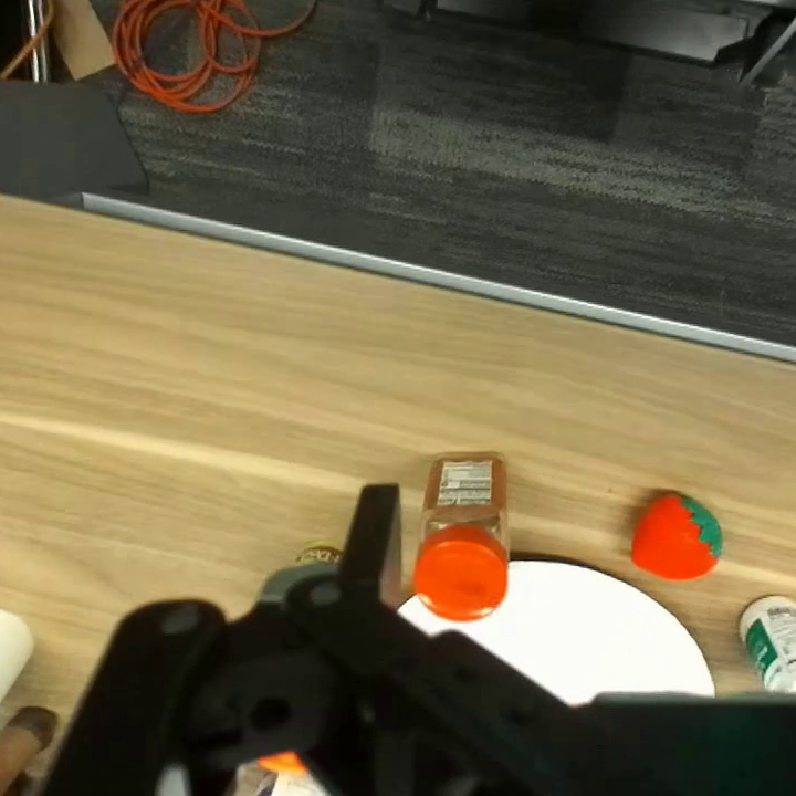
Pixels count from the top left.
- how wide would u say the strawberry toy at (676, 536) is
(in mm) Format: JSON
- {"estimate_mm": 48}
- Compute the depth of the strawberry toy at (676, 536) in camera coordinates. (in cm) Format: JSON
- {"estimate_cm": 43.1}
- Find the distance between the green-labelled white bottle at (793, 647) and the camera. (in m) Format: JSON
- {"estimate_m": 0.433}
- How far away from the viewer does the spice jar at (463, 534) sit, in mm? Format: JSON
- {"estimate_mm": 368}
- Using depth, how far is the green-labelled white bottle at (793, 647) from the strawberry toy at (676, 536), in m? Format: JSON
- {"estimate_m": 0.086}
